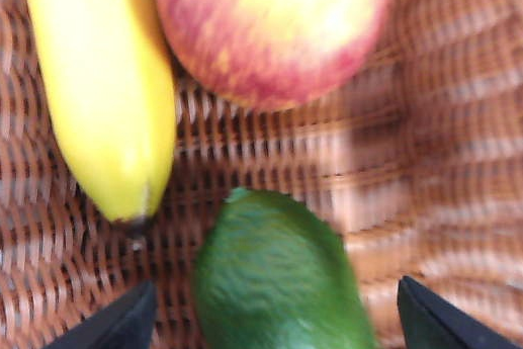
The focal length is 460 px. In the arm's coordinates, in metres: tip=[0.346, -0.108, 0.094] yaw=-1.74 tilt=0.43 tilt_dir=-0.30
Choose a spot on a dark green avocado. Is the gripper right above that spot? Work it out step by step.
Dark green avocado: at (285, 317)
Where the gripper would land: (280, 287)
Offset right in the image ≈ 0.001 m
Offset up in the image ≈ -0.008 m
Image right, in the arm's axes = (cos(yaw), sin(yaw)) = (cos(-1.74), sin(-1.74)) = (-0.168, -0.986)
Image up, in the arm's axes = (-sin(yaw), cos(yaw)) = (0.986, -0.168)
Move = offset right * image right + offset up * image up = 0.001 * (-0.168, -0.986) + (-0.008) * (0.986, -0.168) = (-0.008, 0.000) m
New position = tip + move = (0.346, -0.108) + (-0.008, 0.000) = (0.338, -0.108) m
Distance to move = sqrt((-0.008)^2 + 0.000^2) = 0.008 m
Lined up (within 0.02 m)? 0.008 < 0.02, so yes
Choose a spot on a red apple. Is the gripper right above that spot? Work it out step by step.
Red apple: at (271, 14)
Where the gripper would land: (280, 287)
Offset right in the image ≈ -0.002 m
Offset up in the image ≈ 0.073 m
Image right, in the arm's axes = (cos(yaw), sin(yaw)) = (cos(-1.74), sin(-1.74)) = (-0.168, -0.986)
Image up, in the arm's axes = (-sin(yaw), cos(yaw)) = (0.986, -0.168)
Move = offset right * image right + offset up * image up = -0.002 * (-0.168, -0.986) + 0.073 * (0.986, -0.168) = (0.072, -0.010) m
New position = tip + move = (0.346, -0.108) + (0.072, -0.010) = (0.418, -0.118) m
Distance to move = sqrt(0.072^2 + (-0.010)^2) = 0.073 m
Lined up (within 0.02 m)? 0.073 >= 0.02, so no
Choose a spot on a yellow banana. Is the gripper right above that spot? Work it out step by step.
Yellow banana: at (98, 70)
Where the gripper would land: (280, 287)
Offset right in the image ≈ -0.054 m
Offset up in the image ≈ 0.065 m
Image right, in the arm's axes = (cos(yaw), sin(yaw)) = (cos(-1.74), sin(-1.74)) = (-0.168, -0.986)
Image up, in the arm's axes = (-sin(yaw), cos(yaw)) = (0.986, -0.168)
Move = offset right * image right + offset up * image up = -0.054 * (-0.168, -0.986) + 0.065 * (0.986, -0.168) = (0.073, 0.042) m
New position = tip + move = (0.346, -0.108) + (0.073, 0.042) = (0.419, -0.066) m
Distance to move = sqrt(0.073^2 + 0.042^2) = 0.084 m
Lined up (within 0.02 m)? 0.084 >= 0.02, so no
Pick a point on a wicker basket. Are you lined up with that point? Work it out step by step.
Wicker basket: at (453, 171)
Where the gripper would land: (280, 287)
Offset right in the image ≈ 0.065 m
Offset up in the image ≈ 0.035 m
Image right, in the arm's axes = (cos(yaw), sin(yaw)) = (cos(-1.74), sin(-1.74)) = (-0.168, -0.986)
Image up, in the arm's axes = (-sin(yaw), cos(yaw)) = (0.986, -0.168)
Move = offset right * image right + offset up * image up = 0.065 * (-0.168, -0.986) + 0.035 * (0.986, -0.168) = (0.024, -0.070) m
New position = tip + move = (0.346, -0.108) + (0.024, -0.070) = (0.370, -0.178) m
Distance to move = sqrt(0.024^2 + (-0.070)^2) = 0.074 m
Lined up (within 0.02 m)? 0.074 >= 0.02, so no
